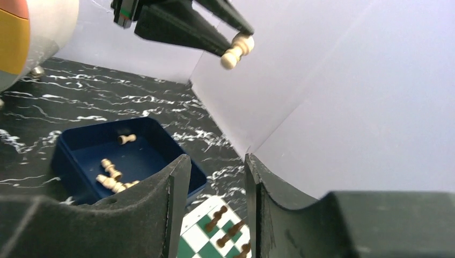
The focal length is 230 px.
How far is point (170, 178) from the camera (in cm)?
9.9
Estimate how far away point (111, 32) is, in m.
0.61
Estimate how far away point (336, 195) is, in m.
0.03
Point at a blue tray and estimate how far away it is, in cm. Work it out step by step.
Position in the image: (87, 143)
Edges: (59, 176), (161, 127)
Span in pixels = sqrt((161 - 59)^2 + (176 - 127)^2) = 113 px
Real span ≈ 19.1 cm
Distance from the camera = focal length * real span / span in pixels = 230 * 19.1 / 113 = 38.9 cm
